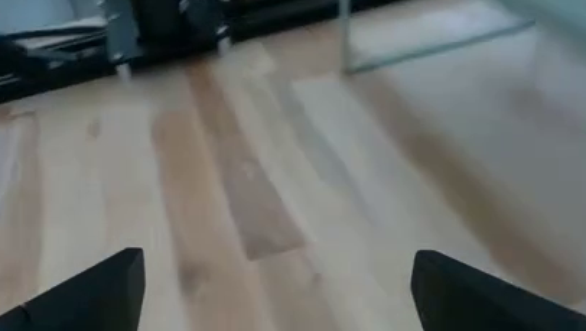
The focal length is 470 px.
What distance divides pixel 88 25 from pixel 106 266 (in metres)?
0.55

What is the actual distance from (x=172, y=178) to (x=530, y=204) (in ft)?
0.78

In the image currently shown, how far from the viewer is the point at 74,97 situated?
439 millimetres

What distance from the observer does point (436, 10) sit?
0.52 meters

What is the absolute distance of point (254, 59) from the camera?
18.40 inches

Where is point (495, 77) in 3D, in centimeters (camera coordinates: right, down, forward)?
(16.6, -7.2, 41.3)

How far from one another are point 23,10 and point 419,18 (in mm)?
617

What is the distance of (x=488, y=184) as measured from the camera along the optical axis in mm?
317

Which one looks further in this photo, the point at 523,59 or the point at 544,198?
the point at 523,59

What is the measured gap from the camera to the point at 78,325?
6.8cm

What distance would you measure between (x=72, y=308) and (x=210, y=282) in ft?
0.67

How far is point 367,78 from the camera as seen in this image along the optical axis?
0.43 meters

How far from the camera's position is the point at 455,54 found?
446 mm

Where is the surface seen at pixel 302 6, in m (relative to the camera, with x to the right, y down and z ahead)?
(0.008, -0.170, 0.516)

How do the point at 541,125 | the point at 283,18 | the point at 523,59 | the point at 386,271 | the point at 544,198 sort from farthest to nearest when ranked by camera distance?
the point at 283,18 > the point at 523,59 > the point at 541,125 > the point at 544,198 > the point at 386,271

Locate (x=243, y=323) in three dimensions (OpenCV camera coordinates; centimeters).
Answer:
(-2.7, 8.5, 24.7)

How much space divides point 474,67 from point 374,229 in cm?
20.9

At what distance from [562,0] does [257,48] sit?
32.6 centimetres

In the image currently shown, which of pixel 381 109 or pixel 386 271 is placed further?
pixel 381 109

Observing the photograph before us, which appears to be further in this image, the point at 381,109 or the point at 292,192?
the point at 381,109

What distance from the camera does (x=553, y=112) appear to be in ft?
1.22

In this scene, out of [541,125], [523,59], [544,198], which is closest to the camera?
[544,198]

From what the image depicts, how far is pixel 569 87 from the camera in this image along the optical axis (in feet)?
1.29
